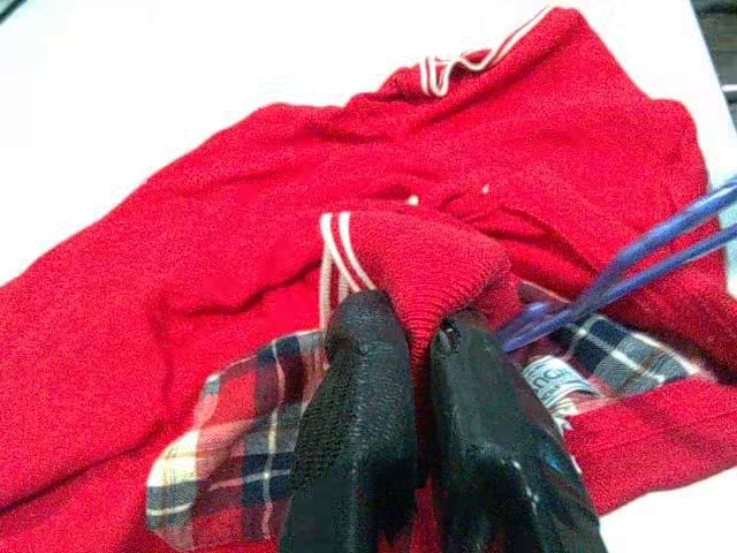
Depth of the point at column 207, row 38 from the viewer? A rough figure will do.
17 inches

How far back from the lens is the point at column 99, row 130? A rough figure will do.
15 inches

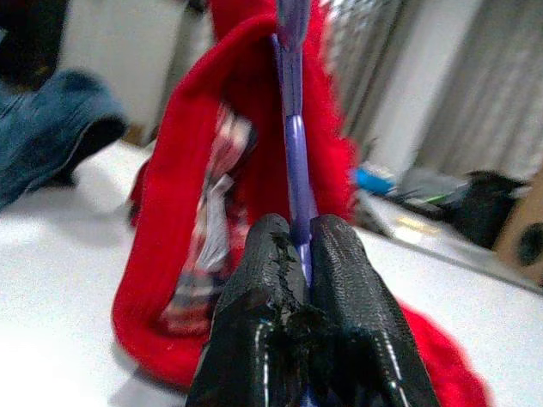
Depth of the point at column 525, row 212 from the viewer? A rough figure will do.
38 inches

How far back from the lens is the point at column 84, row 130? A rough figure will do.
14 inches

